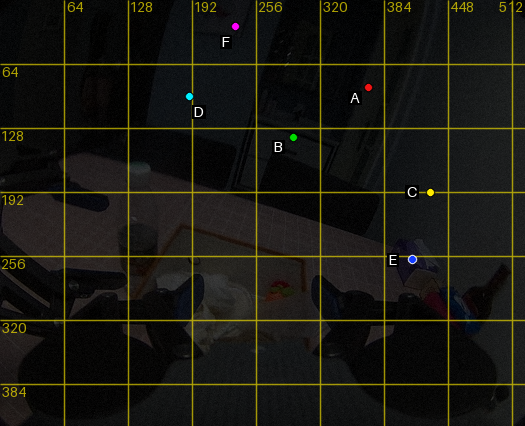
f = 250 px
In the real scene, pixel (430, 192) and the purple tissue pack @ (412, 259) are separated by 0.28 m, point to point.
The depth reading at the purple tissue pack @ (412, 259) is 0.59 m.
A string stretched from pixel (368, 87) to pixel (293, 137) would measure 0.76 m.
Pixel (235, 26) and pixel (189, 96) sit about 0.71 m from each other.
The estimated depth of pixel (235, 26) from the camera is 1.45 m.
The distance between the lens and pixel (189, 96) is 1.80 m.
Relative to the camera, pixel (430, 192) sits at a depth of 0.69 m.
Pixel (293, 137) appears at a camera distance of 1.95 m.
